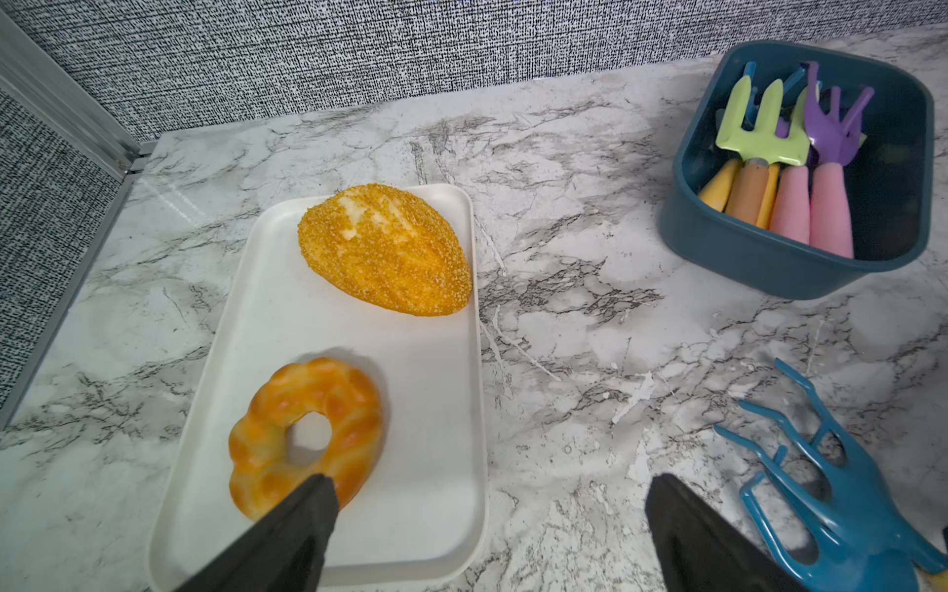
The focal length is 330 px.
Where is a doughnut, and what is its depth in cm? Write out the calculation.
Pixel: (327, 387)
Endpoints: (228, 447), (384, 426)
Span in pixels = √((384 - 228)² + (447 - 426)²) = 157 px
True span ≈ 10.0 cm
Depth = focal length · true span / span in pixels = 330 · 10.0 / 157 = 21.0 cm
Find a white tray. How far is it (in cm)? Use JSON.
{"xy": [410, 529], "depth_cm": 21.2}
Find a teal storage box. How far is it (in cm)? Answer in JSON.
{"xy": [768, 262], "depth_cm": 23.7}
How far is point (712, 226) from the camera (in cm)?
24.1
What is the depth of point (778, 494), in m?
0.212
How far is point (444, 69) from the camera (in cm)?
42.5
